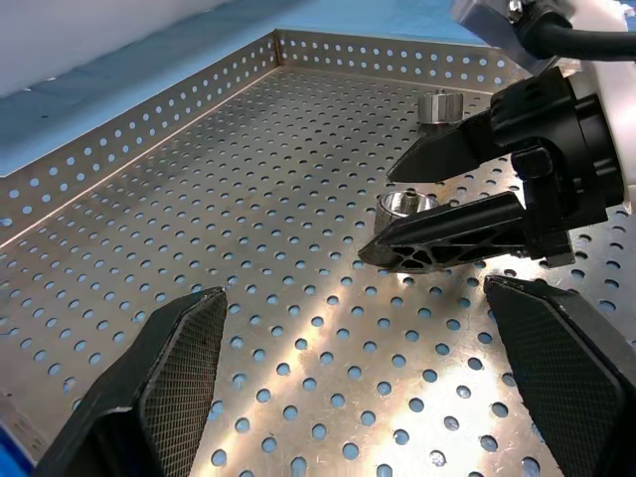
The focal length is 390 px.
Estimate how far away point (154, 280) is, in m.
0.252
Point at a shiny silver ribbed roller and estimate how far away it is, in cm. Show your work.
Pixel: (440, 106)
Opposite edges: (418, 106), (462, 106)
Size in the image = 462 - 418 = 44 px
Actual size ≈ 3.7 cm
Depth = focal length × actual size / size in the image = 390 × 3.7 / 44 = 32.8 cm
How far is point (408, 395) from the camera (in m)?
0.183
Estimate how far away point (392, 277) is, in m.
0.231
